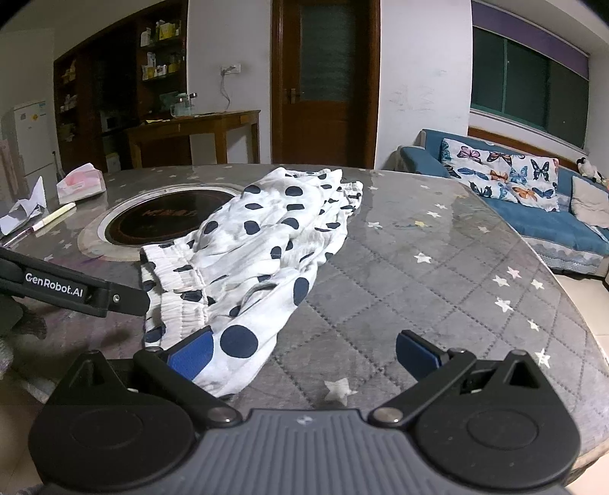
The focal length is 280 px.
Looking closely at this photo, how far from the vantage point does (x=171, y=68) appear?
2064 millimetres

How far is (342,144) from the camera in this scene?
7.636 ft

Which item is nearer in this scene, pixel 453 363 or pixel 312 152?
pixel 453 363

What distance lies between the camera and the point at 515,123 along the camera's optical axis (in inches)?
78.97

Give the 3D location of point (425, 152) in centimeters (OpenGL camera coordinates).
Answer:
(83.3, 77.0, -171.7)

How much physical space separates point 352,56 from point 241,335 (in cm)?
256.5

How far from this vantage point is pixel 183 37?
1752 millimetres

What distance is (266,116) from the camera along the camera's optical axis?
2.139 metres

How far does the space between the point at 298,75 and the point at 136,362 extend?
262.8cm

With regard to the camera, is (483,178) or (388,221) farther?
(483,178)

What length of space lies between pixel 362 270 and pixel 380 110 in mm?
2129

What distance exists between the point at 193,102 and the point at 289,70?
2.943ft

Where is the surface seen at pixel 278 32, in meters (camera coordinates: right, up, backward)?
(-0.211, 1.859, -1.697)

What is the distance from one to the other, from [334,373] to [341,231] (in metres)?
0.205

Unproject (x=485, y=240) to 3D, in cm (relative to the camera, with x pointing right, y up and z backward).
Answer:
(27.0, 3.6, -36.1)

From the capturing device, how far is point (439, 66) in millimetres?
1628

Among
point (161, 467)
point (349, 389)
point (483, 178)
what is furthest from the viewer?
point (483, 178)

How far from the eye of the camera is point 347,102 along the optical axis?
2.132 metres

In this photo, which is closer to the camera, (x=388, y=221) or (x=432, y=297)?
(x=432, y=297)

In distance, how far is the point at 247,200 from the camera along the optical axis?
346 mm

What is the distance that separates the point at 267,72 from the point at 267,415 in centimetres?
247.9

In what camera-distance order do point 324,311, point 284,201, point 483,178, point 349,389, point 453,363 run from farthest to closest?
point 483,178
point 284,201
point 324,311
point 349,389
point 453,363

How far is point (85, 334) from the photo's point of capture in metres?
0.194
